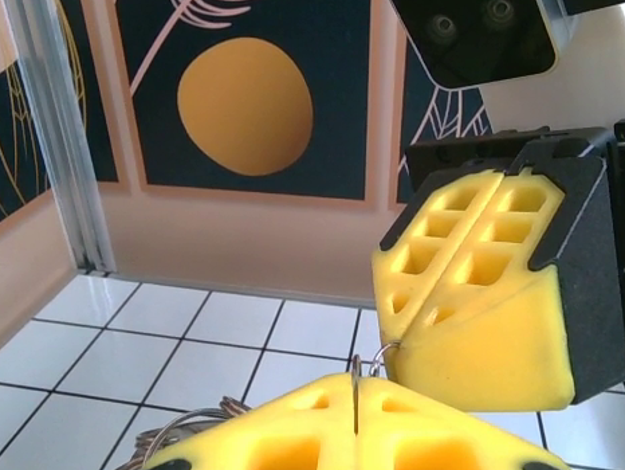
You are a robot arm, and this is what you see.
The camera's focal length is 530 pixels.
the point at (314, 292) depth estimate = 78.6 cm
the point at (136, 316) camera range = 68.1 cm
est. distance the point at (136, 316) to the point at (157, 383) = 12.6 cm
